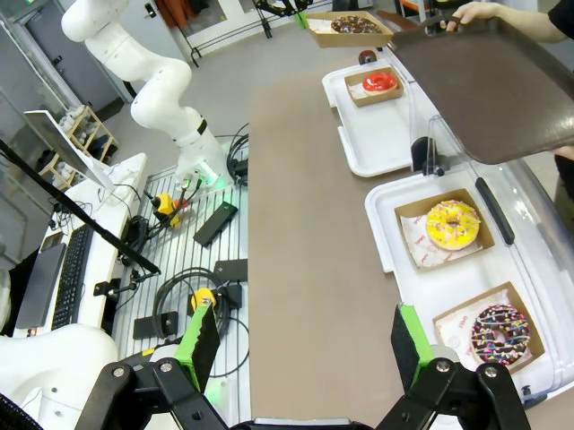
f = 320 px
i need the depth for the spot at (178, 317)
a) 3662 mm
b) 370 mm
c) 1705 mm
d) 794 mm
d
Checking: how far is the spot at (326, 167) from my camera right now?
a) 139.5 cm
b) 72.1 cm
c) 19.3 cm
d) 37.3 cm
b
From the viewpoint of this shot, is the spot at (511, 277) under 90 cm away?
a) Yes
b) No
a
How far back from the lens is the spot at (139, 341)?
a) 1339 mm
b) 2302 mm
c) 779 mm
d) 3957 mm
c
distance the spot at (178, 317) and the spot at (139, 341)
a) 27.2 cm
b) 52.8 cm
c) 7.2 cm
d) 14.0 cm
d
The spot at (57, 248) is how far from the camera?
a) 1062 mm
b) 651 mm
a
